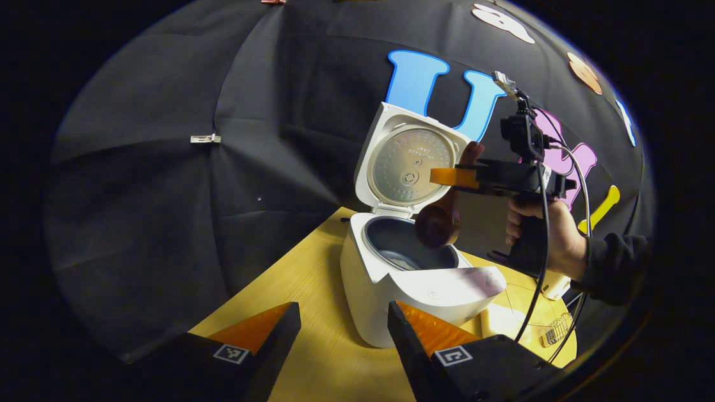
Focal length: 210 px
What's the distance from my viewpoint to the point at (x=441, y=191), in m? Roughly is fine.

Around 0.48 meters.

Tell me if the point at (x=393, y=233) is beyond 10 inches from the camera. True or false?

True.

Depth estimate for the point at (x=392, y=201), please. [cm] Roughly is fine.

Around 47 centimeters.

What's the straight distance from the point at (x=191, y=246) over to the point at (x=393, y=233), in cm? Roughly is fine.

Around 62 centimeters.

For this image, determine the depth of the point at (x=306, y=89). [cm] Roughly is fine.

Around 53 centimeters.

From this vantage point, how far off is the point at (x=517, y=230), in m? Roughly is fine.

Around 0.20 meters.

